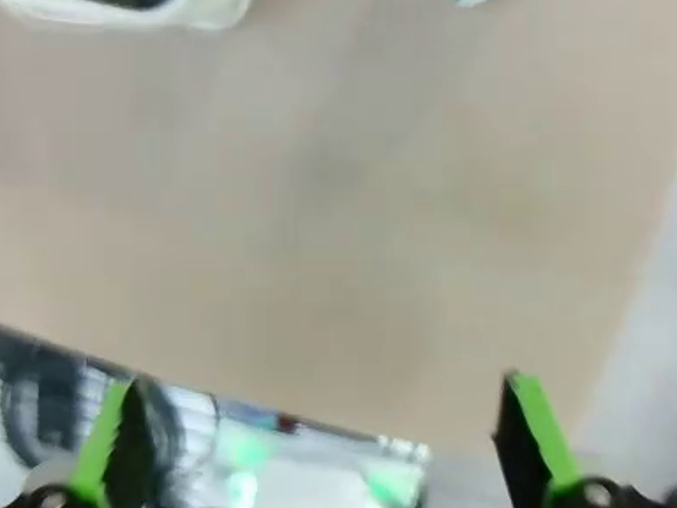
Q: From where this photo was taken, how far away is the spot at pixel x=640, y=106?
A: Maybe 44.1 cm.
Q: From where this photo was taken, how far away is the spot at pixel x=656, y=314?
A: Maybe 144.0 cm.
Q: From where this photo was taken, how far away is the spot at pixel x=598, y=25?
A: Maybe 42.3 cm.
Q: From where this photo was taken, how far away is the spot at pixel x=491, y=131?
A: Maybe 45.3 cm.
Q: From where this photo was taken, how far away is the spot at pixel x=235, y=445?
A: Maybe 71.2 cm.
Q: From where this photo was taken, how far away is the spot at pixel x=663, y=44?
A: Maybe 42.5 cm.
